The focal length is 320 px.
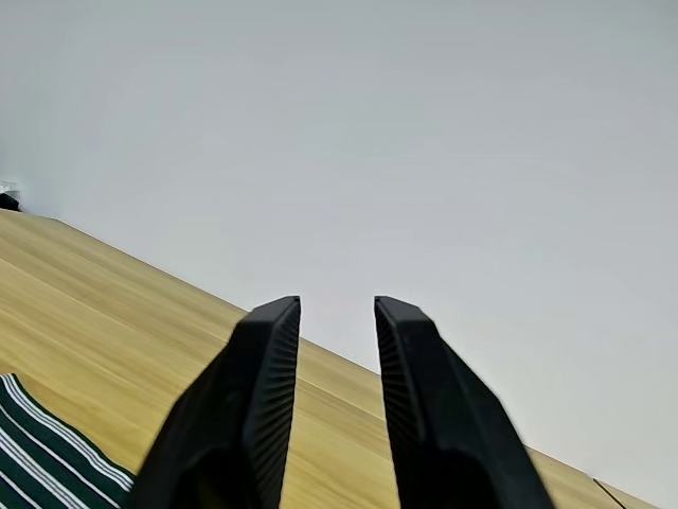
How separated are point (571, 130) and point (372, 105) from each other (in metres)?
0.348

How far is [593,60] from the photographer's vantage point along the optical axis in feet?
1.688

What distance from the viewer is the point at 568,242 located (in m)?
0.571

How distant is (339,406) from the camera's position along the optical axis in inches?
19.86

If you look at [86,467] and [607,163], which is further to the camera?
[607,163]

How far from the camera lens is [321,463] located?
14.34 inches

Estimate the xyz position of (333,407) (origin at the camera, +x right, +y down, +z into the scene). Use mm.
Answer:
(-10, 206, 495)

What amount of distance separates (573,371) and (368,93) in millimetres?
649

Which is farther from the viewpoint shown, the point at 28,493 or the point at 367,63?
the point at 367,63

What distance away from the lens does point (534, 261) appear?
592mm

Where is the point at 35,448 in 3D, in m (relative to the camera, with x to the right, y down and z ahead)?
(-0.237, 0.136, 0.246)

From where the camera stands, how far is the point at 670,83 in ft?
1.599

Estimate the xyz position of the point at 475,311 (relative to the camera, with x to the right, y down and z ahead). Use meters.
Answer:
(0.266, 0.074, 0.631)

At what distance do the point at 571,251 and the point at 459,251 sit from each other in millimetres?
187

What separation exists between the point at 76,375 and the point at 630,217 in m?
0.819

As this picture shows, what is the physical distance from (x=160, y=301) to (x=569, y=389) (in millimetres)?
791

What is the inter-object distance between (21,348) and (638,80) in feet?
3.031

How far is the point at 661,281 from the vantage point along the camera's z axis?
0.536 meters

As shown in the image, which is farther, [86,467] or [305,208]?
[305,208]

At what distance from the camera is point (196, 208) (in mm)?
756

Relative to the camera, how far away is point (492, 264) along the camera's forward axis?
613 mm

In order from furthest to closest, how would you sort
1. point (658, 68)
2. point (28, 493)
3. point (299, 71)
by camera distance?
point (299, 71), point (658, 68), point (28, 493)

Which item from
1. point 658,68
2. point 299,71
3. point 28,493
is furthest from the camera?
point 299,71
